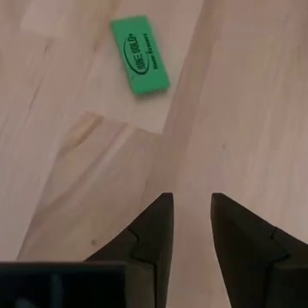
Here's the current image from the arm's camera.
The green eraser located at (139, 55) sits 15 centimeters from the camera.
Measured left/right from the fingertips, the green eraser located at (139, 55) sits 3 centimeters to the left.
